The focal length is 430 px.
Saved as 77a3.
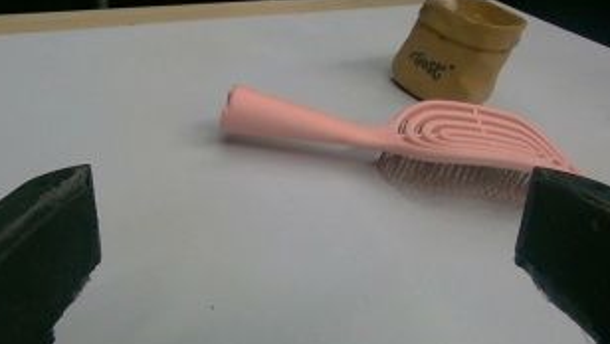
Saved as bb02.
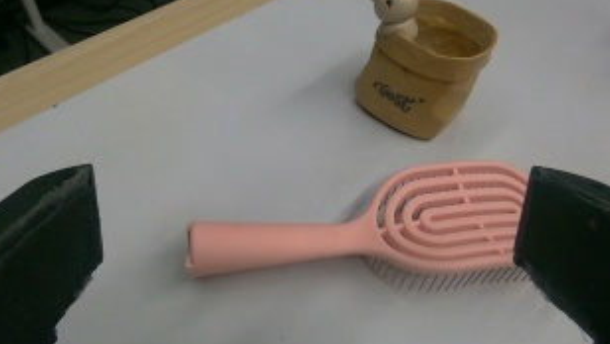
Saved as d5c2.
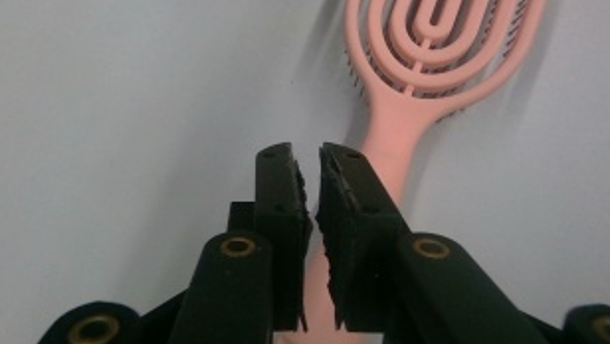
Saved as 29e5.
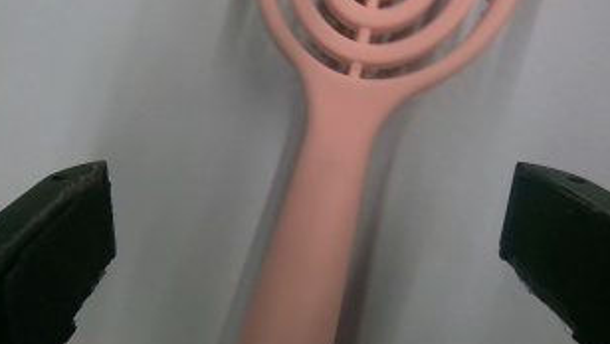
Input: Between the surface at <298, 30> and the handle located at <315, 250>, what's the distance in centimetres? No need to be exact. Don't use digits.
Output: Seven centimetres
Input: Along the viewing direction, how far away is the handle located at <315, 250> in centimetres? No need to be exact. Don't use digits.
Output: Twelve centimetres
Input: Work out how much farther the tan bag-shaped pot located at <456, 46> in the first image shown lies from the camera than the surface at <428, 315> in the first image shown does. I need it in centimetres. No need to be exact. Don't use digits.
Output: Thirteen centimetres
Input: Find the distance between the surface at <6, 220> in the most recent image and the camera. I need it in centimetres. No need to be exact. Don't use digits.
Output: Seven centimetres
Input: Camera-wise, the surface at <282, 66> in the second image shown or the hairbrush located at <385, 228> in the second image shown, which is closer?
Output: The hairbrush located at <385, 228> in the second image shown
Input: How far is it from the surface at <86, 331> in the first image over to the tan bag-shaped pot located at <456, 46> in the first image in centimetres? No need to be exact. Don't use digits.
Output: Thirty centimetres
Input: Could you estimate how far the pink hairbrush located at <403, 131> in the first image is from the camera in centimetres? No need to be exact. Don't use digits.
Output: Twenty-seven centimetres
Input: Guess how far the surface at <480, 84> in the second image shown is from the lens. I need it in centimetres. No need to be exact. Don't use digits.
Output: Thirty-eight centimetres
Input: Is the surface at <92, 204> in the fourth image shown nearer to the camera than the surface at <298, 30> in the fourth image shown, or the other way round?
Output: The surface at <92, 204> in the fourth image shown
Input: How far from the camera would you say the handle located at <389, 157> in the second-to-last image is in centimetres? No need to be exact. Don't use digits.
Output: Seventeen centimetres
